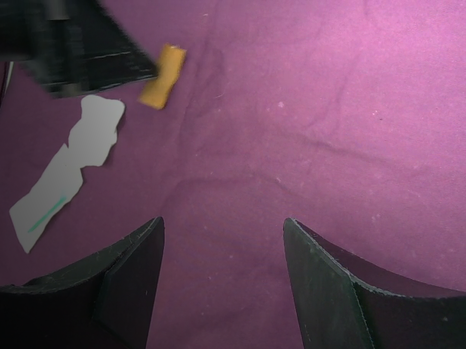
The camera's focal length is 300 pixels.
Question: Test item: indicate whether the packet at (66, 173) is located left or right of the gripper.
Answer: Left.

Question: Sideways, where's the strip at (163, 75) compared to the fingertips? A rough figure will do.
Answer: 55 millimetres left.

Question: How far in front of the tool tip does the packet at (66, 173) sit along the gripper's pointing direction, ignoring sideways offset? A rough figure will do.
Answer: Around 142 millimetres.

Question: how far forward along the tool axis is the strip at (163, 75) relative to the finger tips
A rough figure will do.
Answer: Around 171 millimetres.

